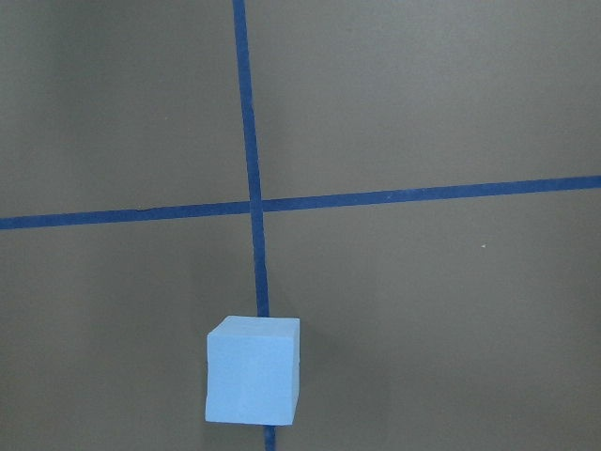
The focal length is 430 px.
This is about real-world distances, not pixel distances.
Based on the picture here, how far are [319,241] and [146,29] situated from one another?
198 mm

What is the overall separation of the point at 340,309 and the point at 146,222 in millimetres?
153

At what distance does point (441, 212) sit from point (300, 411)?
0.172 meters

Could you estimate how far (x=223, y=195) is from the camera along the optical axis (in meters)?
0.310

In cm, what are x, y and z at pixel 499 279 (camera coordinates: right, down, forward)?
(13.8, 3.9, 30.1)

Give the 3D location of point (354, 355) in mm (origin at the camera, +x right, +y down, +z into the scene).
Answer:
(38, 93, 306)

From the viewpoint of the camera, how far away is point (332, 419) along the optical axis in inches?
12.08

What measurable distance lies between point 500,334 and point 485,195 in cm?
9.7

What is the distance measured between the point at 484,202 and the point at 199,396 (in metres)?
0.245

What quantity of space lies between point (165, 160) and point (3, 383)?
0.206 m

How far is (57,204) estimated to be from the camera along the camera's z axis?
316 millimetres

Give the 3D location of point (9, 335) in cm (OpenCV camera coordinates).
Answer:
(-21.5, 8.3, 31.9)

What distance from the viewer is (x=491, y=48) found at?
0.987 ft

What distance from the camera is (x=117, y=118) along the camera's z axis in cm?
31.4

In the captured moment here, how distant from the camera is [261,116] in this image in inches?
12.14

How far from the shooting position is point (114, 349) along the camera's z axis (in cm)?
31.5

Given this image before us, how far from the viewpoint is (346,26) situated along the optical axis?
12.03 inches

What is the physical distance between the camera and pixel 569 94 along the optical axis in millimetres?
298
